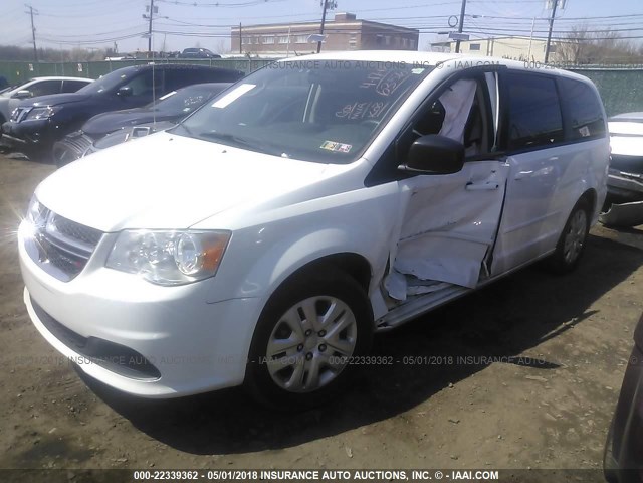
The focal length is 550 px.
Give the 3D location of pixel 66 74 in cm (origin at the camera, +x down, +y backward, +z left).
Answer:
(-926, -3088, 1418)

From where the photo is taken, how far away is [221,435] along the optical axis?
268 centimetres

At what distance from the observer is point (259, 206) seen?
96.7 inches

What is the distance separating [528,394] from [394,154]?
1585 mm

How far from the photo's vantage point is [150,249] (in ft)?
7.70

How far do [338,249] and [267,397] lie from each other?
2.59 feet

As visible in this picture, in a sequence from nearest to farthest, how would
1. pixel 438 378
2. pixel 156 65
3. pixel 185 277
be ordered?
pixel 185 277 → pixel 438 378 → pixel 156 65

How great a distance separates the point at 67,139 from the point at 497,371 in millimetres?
6859

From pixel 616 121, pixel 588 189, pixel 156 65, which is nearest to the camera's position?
pixel 588 189

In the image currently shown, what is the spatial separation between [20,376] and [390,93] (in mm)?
2628

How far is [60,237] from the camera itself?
2621mm

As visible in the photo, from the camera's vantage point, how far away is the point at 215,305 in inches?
91.4

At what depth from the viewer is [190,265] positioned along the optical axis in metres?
2.31

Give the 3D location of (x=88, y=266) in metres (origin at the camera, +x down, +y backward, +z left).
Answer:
(0.11, -2.43, 1.02)

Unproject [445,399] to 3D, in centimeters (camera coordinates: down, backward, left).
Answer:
(88, -309, -69)

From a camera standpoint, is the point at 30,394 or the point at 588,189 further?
the point at 588,189

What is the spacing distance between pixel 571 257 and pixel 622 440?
3.48 meters

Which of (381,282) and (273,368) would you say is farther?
(381,282)

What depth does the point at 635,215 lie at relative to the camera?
6629 mm

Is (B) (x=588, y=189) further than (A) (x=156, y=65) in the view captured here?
No

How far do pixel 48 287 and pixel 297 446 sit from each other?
1.39 m

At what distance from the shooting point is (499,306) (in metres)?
4.41

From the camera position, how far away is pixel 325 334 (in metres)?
2.78
